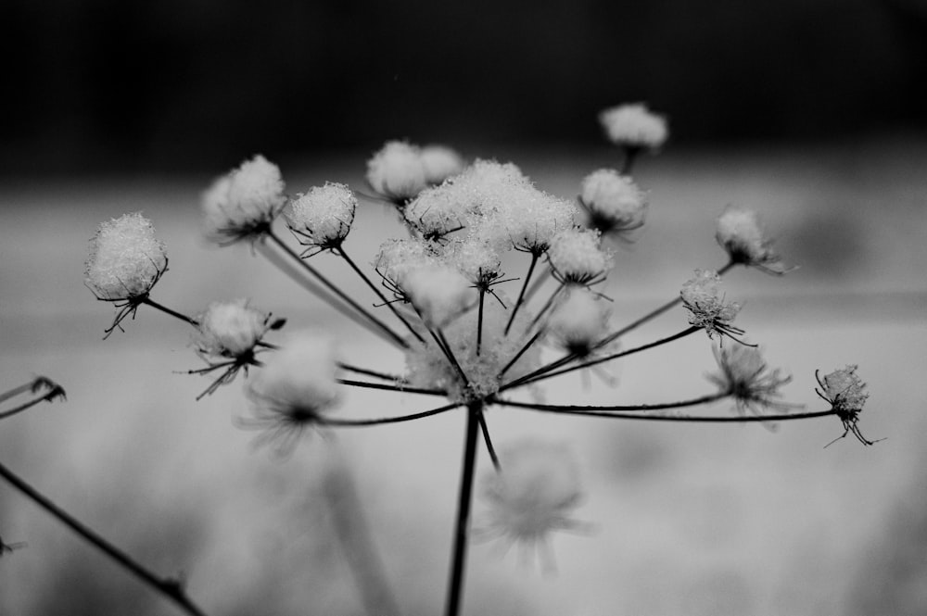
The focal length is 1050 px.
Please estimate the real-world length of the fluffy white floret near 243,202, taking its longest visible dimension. approximately 1.3cm
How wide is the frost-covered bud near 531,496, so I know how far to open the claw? approximately 1.1cm
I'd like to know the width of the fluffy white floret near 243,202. approximately 0.9cm
